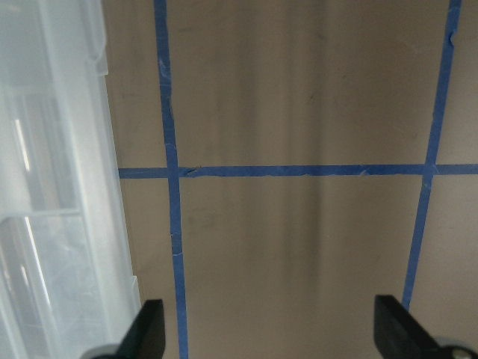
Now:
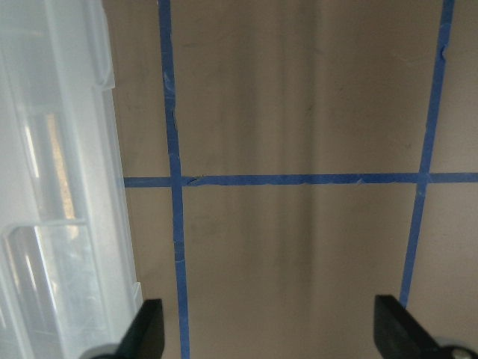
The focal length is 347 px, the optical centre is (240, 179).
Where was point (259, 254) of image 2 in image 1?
[259, 248]
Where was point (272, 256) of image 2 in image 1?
[272, 250]
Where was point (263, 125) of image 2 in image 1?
[263, 114]
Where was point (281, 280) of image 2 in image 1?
[282, 274]
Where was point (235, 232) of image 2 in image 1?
[234, 225]
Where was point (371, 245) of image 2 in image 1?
[375, 239]
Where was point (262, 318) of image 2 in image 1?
[262, 313]
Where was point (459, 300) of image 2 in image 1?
[465, 295]
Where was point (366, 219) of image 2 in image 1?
[369, 212]
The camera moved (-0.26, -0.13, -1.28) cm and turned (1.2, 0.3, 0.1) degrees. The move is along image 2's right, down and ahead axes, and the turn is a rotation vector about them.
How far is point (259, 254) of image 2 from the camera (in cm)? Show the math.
In image 1: (259, 248)
Lens distortion: small
With the camera's turn undone = (259, 248) rotated by (-1.2, -0.3, -0.1) degrees = (257, 256)
Disparity in x = 257 - 259 = -2 px, too small to triangulate
Depth by eye ≈ 37.7 cm
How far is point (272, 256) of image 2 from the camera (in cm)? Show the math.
In image 1: (272, 250)
Lens distortion: small
With the camera's turn undone = (272, 250) rotated by (-1.2, -0.3, -0.1) degrees = (270, 258)
Disparity in x = 270 - 272 = -2 px, too small to triangulate
Depth by eye ≈ 37.8 cm
